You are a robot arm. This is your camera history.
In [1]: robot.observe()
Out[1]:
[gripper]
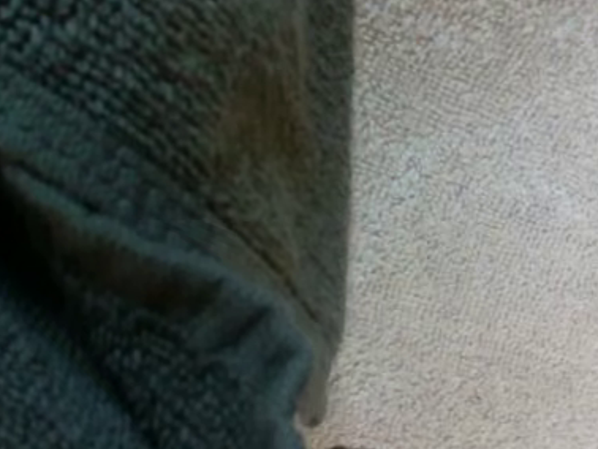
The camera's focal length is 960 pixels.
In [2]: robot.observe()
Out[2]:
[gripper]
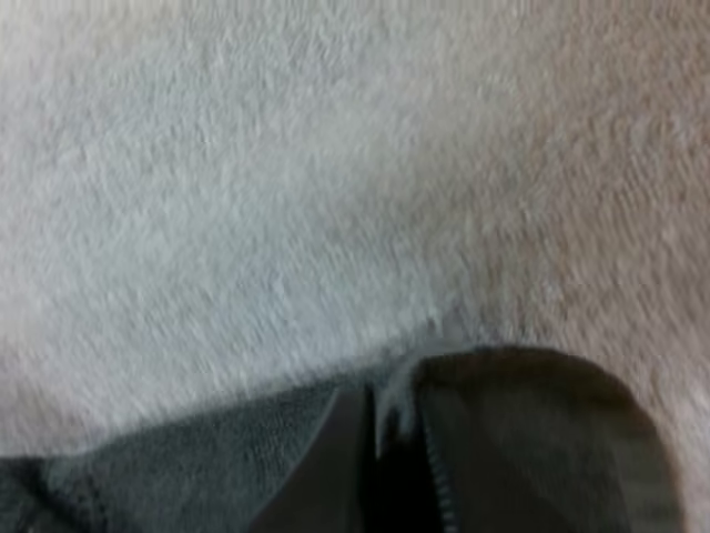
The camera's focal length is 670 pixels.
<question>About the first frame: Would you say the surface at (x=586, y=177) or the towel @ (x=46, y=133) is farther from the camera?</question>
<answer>The surface at (x=586, y=177).</answer>
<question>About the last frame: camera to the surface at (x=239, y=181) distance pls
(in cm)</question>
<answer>~25.6 cm.</answer>
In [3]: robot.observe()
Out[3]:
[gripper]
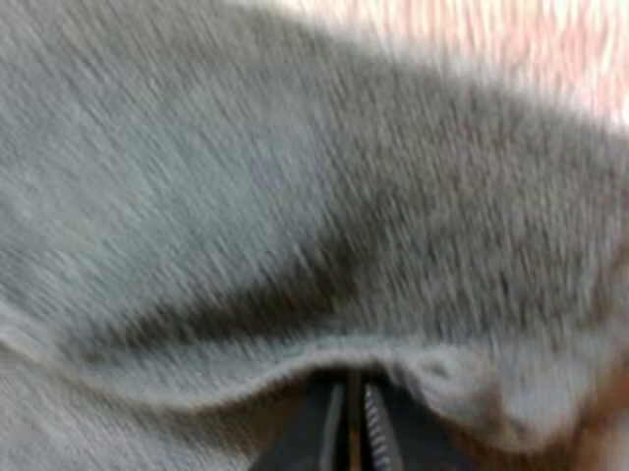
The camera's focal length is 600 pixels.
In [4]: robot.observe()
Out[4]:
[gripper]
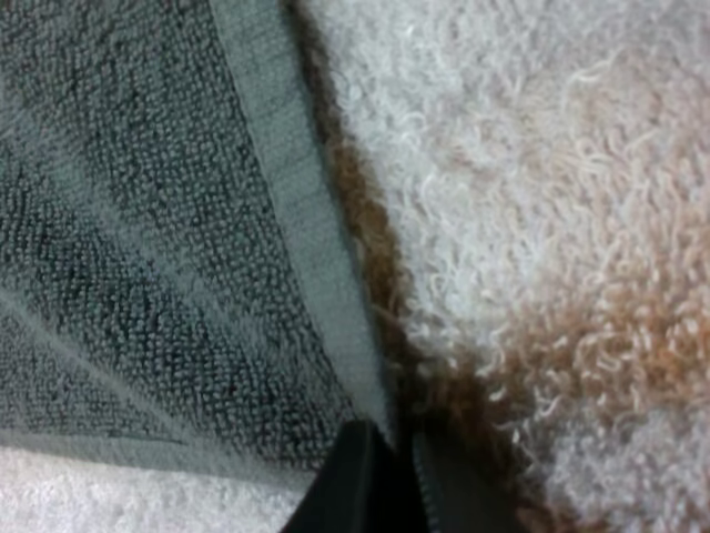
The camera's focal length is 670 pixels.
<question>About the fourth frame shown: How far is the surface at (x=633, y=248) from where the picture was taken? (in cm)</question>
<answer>~9.0 cm.</answer>
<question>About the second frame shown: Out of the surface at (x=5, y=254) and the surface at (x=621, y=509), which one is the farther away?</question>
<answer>The surface at (x=5, y=254).</answer>
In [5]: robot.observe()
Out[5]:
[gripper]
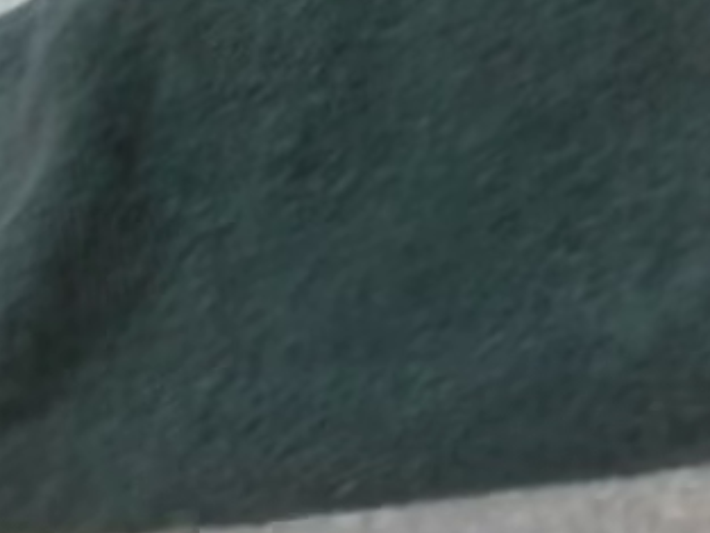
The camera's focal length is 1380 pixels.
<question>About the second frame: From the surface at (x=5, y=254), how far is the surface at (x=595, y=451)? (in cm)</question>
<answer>~26.2 cm.</answer>
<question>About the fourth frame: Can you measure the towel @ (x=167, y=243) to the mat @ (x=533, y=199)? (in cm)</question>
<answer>~7.4 cm.</answer>
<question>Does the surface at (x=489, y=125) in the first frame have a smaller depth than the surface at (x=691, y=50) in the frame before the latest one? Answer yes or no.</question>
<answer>No.</answer>
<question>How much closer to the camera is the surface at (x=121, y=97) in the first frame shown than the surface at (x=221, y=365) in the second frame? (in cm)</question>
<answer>11.6 cm.</answer>
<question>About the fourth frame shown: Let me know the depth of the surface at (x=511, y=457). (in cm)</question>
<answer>~10.0 cm.</answer>
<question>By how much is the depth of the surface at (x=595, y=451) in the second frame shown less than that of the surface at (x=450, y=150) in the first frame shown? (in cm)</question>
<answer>6.0 cm.</answer>
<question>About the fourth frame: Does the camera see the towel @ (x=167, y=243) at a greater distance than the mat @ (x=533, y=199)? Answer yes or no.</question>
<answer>Yes.</answer>
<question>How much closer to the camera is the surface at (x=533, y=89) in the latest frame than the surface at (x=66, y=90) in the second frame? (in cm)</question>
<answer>3.8 cm.</answer>
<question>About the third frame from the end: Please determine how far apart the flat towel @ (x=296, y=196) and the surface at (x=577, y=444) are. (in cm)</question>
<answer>~7.3 cm.</answer>
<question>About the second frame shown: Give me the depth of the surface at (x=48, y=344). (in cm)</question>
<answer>~29.6 cm.</answer>
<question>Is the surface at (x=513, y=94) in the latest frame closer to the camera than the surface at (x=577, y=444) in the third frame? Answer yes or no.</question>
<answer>No.</answer>
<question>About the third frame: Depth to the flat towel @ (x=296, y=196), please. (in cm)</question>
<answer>~11.4 cm.</answer>
